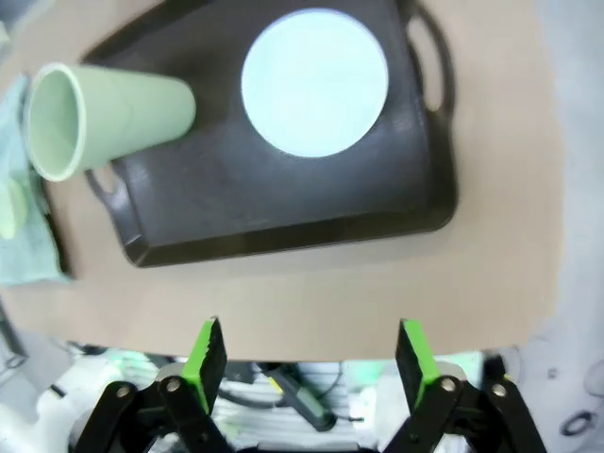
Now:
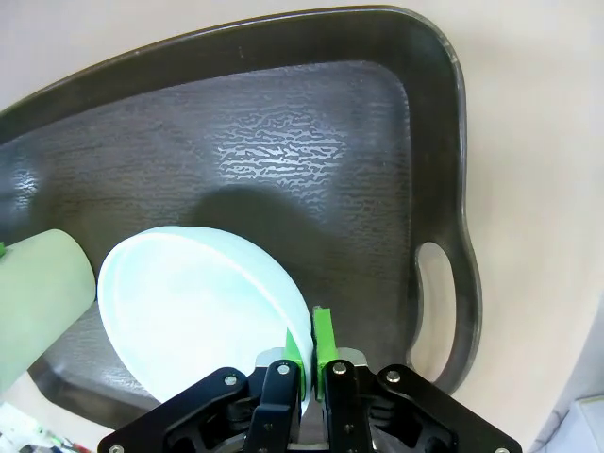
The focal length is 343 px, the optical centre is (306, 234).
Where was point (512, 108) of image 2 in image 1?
out of view
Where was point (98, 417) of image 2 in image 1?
[187, 257]
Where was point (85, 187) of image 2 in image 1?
[204, 47]
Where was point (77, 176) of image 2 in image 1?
[198, 42]
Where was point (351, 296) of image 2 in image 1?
hidden
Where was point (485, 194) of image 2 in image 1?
[435, 0]
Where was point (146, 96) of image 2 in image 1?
out of view
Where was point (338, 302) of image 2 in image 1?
hidden
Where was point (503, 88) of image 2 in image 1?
out of view
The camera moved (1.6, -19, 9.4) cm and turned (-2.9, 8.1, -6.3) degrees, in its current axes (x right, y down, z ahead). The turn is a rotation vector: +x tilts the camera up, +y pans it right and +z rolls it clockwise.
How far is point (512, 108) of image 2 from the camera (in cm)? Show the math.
In image 1: out of view, so can't triangulate
Depth by eye ≈ 13.3 cm
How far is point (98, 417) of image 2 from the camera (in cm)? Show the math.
In image 1: (187, 257)
Lens distortion: too large to triangulate
Depth by eye ≈ 25.9 cm
